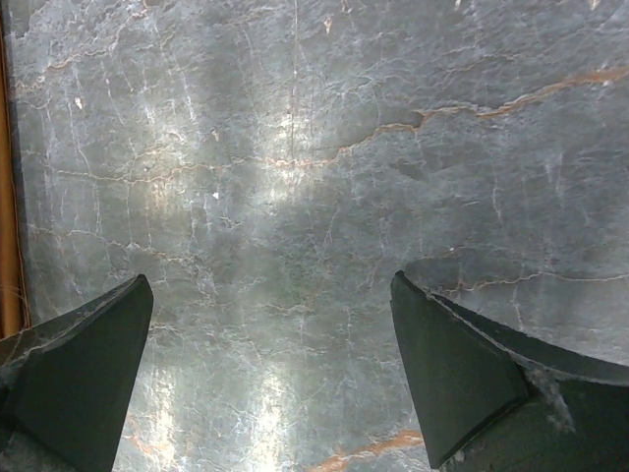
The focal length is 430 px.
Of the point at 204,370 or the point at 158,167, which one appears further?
the point at 204,370

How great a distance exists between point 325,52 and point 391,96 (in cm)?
2.7

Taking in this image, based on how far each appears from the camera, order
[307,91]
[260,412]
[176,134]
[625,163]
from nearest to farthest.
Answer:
[625,163] → [307,91] → [176,134] → [260,412]

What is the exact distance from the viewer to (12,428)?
6.6 centimetres

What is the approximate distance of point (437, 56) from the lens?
0.133 metres

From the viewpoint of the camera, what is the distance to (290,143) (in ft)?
0.511

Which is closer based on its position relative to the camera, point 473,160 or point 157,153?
point 473,160

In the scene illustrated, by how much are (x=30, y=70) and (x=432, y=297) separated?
202mm

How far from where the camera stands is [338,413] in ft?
0.591

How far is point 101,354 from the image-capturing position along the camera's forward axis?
10.2 cm

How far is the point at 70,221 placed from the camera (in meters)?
0.204

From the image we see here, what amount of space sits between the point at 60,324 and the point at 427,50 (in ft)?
0.421

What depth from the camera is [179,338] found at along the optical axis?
7.86 inches

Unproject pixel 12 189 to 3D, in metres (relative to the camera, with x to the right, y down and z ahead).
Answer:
(-0.161, -0.025, 0.211)

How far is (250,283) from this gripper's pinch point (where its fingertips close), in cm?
3.1

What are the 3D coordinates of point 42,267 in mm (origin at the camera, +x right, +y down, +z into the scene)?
(-150, 18, 220)

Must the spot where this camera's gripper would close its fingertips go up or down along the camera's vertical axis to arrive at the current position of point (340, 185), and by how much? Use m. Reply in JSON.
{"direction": "up", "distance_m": 0.035}

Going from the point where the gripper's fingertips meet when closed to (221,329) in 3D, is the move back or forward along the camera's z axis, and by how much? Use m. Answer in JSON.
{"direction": "forward", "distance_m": 0.041}

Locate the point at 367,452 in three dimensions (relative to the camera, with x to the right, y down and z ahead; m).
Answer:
(0.022, 0.091, 0.181)

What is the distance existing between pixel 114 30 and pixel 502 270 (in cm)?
17.4

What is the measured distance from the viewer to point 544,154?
13.2 cm

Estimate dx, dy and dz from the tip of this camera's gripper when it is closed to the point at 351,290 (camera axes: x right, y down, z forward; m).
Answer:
(0.029, 0.003, 0.015)

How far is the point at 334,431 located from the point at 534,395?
0.128 meters

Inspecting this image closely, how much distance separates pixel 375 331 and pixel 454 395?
2.49 inches

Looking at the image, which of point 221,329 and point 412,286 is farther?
point 221,329

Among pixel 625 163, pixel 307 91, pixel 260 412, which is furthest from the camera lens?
pixel 260 412

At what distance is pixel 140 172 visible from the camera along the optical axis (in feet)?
0.595
